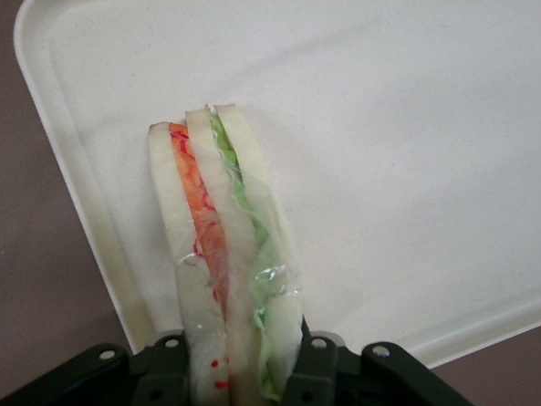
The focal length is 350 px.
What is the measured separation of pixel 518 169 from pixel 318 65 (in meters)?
0.146

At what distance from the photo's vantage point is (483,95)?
215 millimetres

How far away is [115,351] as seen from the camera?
11.5 centimetres

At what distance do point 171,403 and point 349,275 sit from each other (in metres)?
0.149

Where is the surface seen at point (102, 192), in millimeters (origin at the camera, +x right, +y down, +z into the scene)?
(-90, -5, 192)

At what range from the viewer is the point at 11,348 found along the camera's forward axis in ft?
0.650

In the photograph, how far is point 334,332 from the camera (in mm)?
217

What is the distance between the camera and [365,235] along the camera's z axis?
0.214 metres

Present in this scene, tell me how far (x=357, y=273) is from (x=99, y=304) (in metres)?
0.151

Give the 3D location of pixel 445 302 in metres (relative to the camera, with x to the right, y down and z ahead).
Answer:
(0.114, 0.064, 0.226)

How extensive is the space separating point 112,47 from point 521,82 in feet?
0.794

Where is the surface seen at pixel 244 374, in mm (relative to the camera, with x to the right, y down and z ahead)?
(-8, 55, 114)

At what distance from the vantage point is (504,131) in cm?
21.9

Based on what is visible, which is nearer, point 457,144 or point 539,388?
point 457,144

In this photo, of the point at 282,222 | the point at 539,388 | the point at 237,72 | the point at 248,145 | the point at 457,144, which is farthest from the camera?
the point at 539,388

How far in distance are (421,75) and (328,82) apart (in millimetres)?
58

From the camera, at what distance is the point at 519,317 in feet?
0.766

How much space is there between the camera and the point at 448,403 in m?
0.088

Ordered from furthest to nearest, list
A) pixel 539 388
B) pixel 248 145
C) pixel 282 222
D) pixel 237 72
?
pixel 539 388 > pixel 237 72 > pixel 248 145 > pixel 282 222

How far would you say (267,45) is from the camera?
0.195 metres

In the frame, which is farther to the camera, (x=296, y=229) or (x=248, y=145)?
(x=296, y=229)

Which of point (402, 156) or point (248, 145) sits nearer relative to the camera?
point (248, 145)

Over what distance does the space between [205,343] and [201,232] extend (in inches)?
1.67
